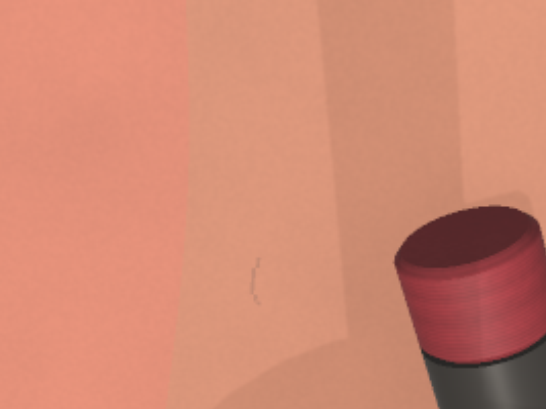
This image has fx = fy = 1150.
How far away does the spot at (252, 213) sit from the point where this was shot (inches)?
Approx. 5.4 inches
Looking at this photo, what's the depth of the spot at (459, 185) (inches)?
Approx. 5.3 inches
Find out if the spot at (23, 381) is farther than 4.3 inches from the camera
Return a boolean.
True
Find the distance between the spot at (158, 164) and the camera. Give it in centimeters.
Approx. 13.6 centimeters
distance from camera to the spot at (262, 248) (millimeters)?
Approx. 139 millimeters
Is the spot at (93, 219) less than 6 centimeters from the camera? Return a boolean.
False
